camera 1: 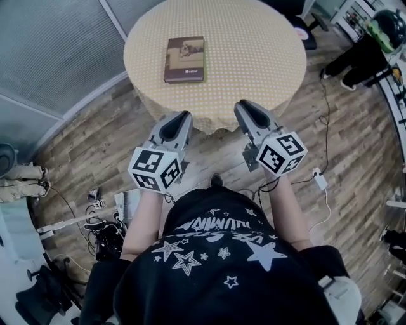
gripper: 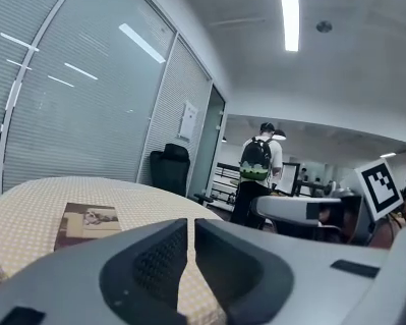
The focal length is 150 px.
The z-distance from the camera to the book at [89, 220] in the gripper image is 14.2 inches.
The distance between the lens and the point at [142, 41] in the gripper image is 40.6 inches.
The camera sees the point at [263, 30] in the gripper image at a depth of 80.8 inches.
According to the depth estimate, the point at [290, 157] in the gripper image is 172.2 inches from the camera.
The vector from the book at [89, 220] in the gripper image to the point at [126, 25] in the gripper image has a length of 53.8 inches.
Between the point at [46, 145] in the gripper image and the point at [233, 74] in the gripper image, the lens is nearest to the point at [46, 145] in the gripper image.
